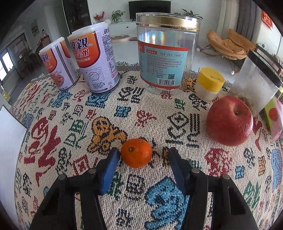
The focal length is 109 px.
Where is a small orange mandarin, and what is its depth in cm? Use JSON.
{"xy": [136, 153], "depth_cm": 10.5}
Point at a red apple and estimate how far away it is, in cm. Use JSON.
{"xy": [230, 121], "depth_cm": 9.3}
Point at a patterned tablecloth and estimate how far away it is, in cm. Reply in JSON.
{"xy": [159, 127], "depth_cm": 14.5}
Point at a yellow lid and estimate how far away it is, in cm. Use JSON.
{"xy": [209, 83], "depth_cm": 13.7}
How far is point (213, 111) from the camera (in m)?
0.11
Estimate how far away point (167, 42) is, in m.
0.10
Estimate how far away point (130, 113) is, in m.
0.16
